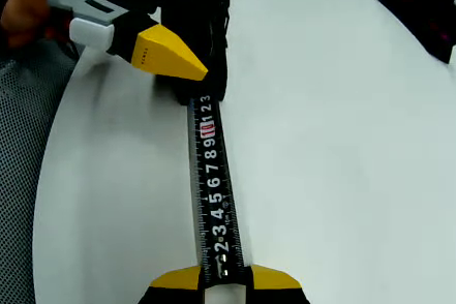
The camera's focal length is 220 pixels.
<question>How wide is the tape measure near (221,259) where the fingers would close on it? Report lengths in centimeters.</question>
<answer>2</answer>
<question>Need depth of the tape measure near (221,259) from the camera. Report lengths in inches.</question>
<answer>4</answer>
